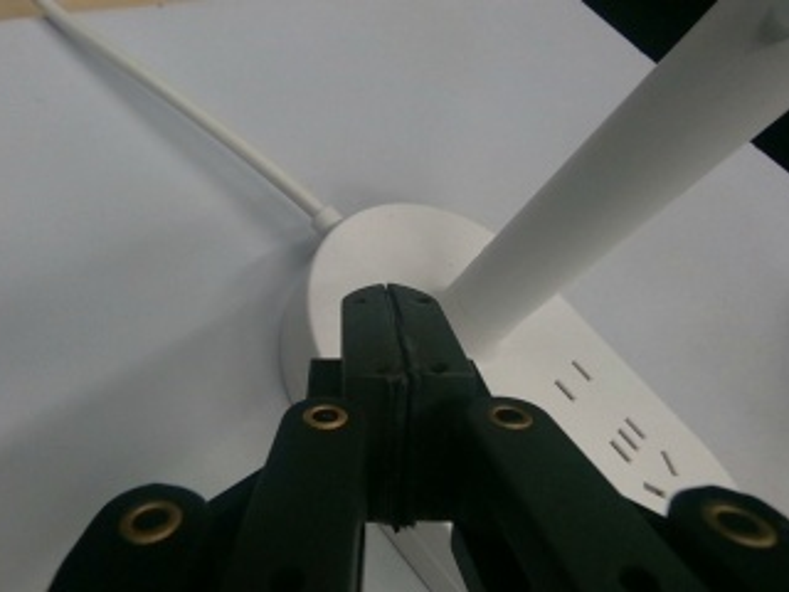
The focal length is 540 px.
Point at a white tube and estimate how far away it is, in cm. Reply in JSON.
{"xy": [740, 70], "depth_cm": 8.7}
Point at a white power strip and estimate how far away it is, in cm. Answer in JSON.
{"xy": [403, 242], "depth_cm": 17.8}
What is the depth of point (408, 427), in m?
0.08
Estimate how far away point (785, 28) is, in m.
0.08
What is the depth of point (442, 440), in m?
0.08
